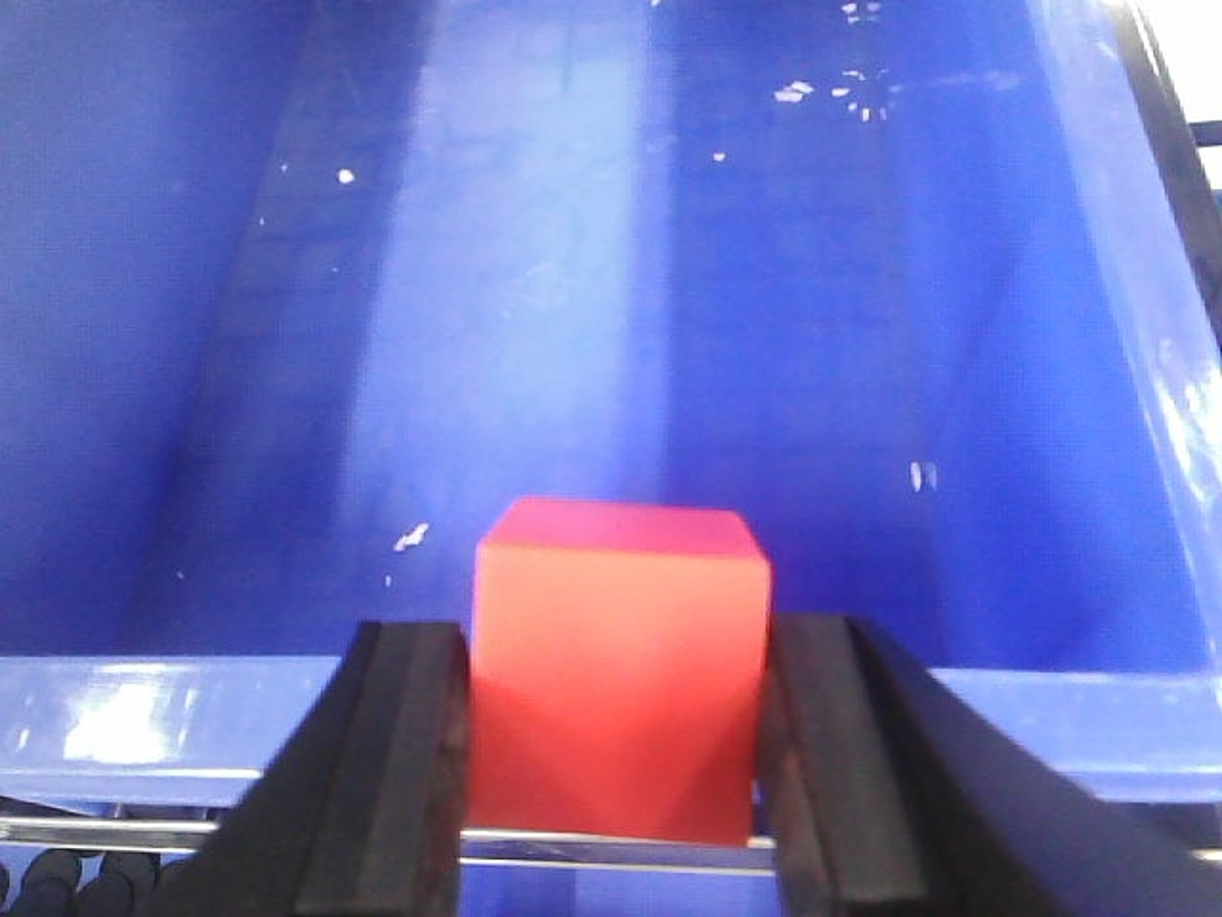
**How far is the blue bin from me, looking through this camera?**
18.2 centimetres

**How about the red block, does it exceed 5 centimetres across?**
no

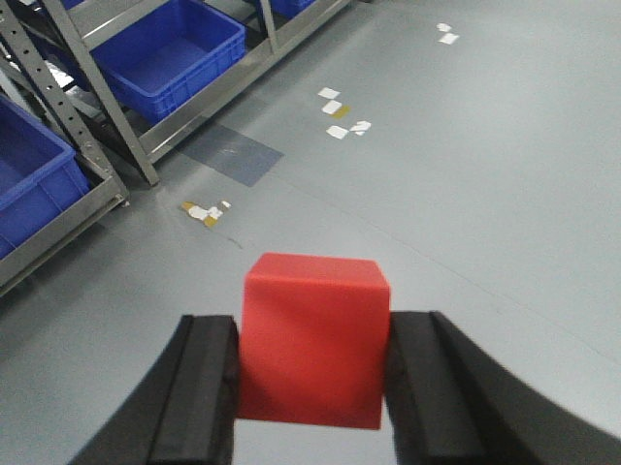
**How far is the red block from me, looking through this camera?**
10.2 centimetres

